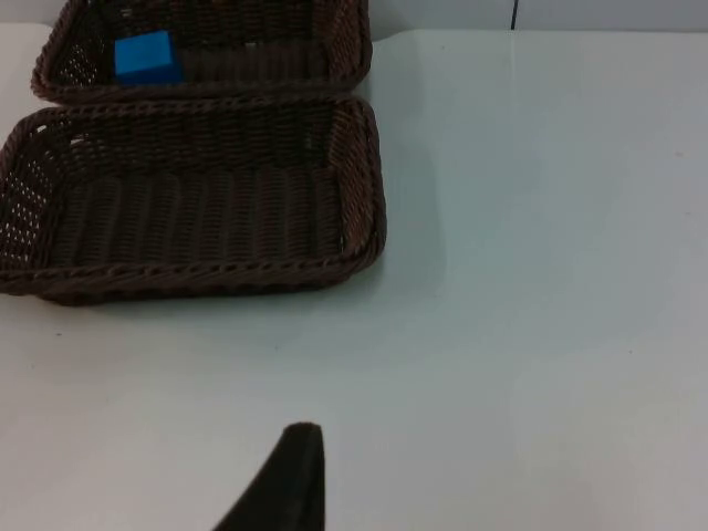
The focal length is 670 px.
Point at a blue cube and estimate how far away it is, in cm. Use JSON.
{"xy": [146, 60], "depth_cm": 59.7}
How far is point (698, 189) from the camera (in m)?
0.56
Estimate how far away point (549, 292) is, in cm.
49.6
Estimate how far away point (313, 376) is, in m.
0.46
